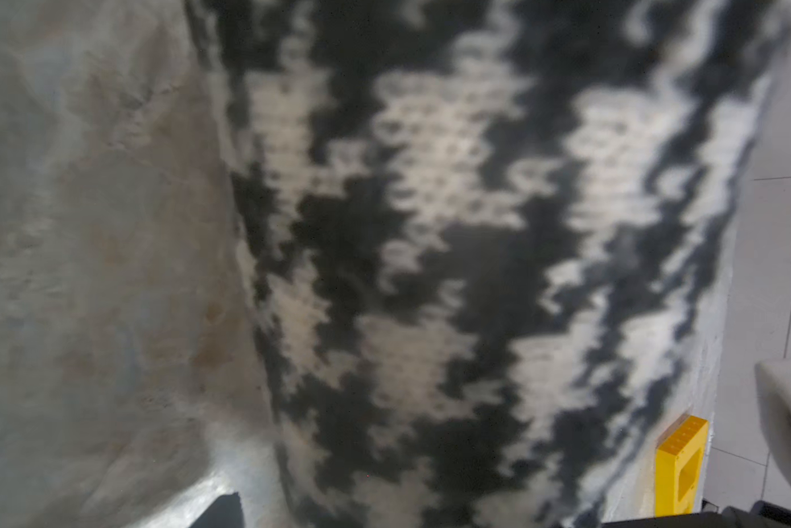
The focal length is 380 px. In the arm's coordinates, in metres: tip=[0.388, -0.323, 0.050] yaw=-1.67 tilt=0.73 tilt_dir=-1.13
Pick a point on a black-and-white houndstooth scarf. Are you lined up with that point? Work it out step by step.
Black-and-white houndstooth scarf: at (490, 102)
Where the gripper would land, going straight down: (316, 445)
Error right in the picture ≈ -0.014 m, ignoring height (the point only appears right of the landing spot because of the viewpoint)
Error up in the picture ≈ 0.076 m
Picture right, in the arm's axes = (cos(yaw), sin(yaw)) = (cos(-1.67), sin(-1.67)) = (-0.099, -0.995)
Picture up, in the arm's axes = (-sin(yaw), cos(yaw)) = (0.995, -0.099)
Move = error right × picture right + error up × picture up = -0.014 × (-0.099, -0.995) + 0.076 × (0.995, -0.099) = (0.077, 0.006) m
New position = tip + move = (0.388, -0.323) + (0.077, 0.006) = (0.465, -0.317) m
Distance to move = √(0.077² + 0.006²) = 0.077 m
Lined up (within 0.02 m)? 0.077 ≥ 0.02, so no
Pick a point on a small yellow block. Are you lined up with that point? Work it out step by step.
Small yellow block: at (680, 455)
Where the gripper would land, going straight down: (316, 445)
Error right in the picture ≈ 0.353 m
Error up in the picture ≈ -0.122 m
Picture right, in the arm's axes = (cos(yaw), sin(yaw)) = (cos(-1.67), sin(-1.67)) = (-0.099, -0.995)
Picture up, in the arm's axes = (-sin(yaw), cos(yaw)) = (0.995, -0.099)
Move = error right × picture right + error up × picture up = 0.353 × (-0.099, -0.995) + (-0.122) × (0.995, -0.099) = (-0.156, -0.339) m
New position = tip + move = (0.388, -0.323) + (-0.156, -0.339) = (0.232, -0.662) m
Distance to move = √((-0.156)² + (-0.339)²) = 0.373 m
Lined up (within 0.02 m)? 0.373 ≥ 0.02, so no
